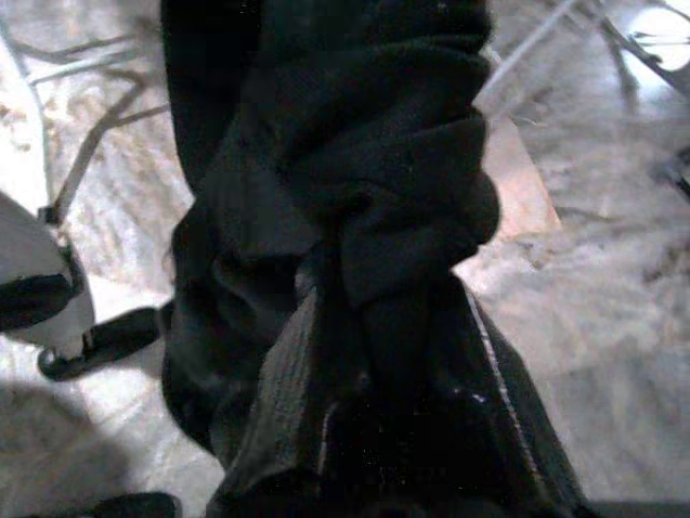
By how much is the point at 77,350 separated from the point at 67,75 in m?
0.608

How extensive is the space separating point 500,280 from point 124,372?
0.711 m

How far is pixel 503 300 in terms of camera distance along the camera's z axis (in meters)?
0.873

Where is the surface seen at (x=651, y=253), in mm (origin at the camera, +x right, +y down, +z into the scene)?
(691, -14, 984)

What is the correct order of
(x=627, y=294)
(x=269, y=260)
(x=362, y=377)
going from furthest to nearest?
(x=627, y=294) > (x=269, y=260) > (x=362, y=377)

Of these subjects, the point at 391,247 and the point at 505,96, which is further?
the point at 505,96

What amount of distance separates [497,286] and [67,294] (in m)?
0.739

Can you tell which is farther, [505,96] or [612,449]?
[505,96]

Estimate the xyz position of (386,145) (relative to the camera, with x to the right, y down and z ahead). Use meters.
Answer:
(0.006, -0.018, 0.068)

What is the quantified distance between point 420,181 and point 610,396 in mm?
958

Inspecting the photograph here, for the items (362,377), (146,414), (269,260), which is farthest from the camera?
(146,414)

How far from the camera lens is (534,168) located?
1.022m

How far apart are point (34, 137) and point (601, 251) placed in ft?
3.906

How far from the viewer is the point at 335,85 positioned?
0.070 m

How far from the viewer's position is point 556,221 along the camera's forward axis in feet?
3.182

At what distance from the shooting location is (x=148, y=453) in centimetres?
66.3

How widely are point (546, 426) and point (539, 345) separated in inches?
34.55

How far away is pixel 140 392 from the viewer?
0.693m

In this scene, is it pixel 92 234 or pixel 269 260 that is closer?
pixel 269 260

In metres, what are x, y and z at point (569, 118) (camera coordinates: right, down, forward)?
(0.576, -0.361, 1.118)

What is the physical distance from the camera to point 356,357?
0.201 feet

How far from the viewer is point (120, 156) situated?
85.1 cm

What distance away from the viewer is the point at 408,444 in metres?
0.063
